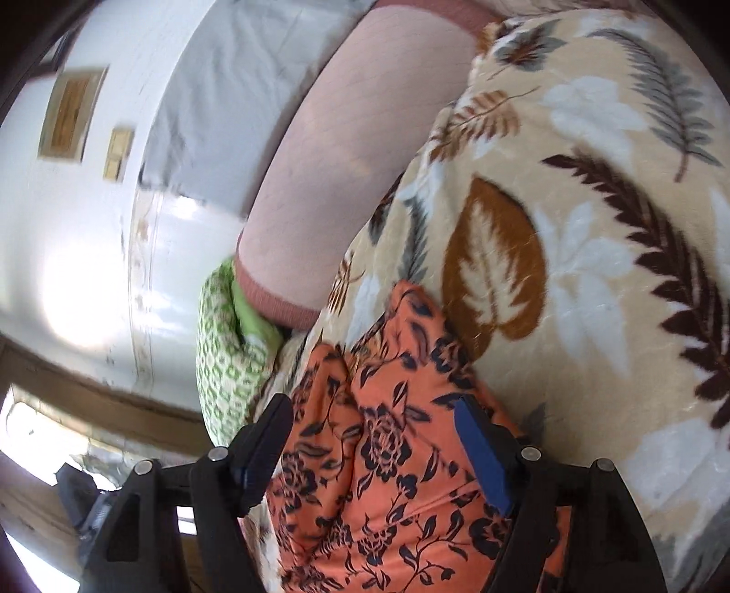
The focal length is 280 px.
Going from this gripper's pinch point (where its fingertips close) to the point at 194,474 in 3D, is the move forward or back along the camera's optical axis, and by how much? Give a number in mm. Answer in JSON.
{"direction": "back", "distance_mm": 69}

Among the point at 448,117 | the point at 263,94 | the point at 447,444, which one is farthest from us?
the point at 263,94

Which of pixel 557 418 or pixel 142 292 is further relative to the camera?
pixel 142 292

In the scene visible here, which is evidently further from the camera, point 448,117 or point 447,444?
point 448,117

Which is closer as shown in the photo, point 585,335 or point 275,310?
point 585,335

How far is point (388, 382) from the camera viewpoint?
24.0 centimetres

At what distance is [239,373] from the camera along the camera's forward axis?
1.809ft

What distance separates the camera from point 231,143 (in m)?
0.45

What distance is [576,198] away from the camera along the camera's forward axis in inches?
5.64

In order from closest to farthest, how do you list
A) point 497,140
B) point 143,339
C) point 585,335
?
1. point 585,335
2. point 497,140
3. point 143,339

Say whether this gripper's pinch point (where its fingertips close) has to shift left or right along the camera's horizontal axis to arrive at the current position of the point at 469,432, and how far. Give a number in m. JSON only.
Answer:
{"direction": "right", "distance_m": 0.036}

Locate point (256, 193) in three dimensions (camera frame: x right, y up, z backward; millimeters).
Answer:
(-249, 281, -538)

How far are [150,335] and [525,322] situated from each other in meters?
1.24

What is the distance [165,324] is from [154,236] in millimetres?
372

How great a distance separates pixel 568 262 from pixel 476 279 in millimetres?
83

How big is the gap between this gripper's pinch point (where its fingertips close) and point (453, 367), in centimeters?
7.7

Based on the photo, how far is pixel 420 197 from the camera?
12.30 inches

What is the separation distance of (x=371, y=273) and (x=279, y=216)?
22.9 cm

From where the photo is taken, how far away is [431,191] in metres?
0.29

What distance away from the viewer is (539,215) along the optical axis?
0.565ft

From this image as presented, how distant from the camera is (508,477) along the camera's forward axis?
65mm

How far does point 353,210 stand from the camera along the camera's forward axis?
1.481 ft

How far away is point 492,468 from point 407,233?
29.0 centimetres

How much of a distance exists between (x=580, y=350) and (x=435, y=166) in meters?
0.25

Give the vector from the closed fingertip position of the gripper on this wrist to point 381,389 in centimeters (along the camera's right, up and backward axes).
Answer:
(0.9, -2.5, -11.9)

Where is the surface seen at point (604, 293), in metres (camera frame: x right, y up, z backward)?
(0.137, 0.016, -0.121)

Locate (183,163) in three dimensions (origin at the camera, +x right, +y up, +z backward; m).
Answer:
(-0.431, 0.364, -0.465)
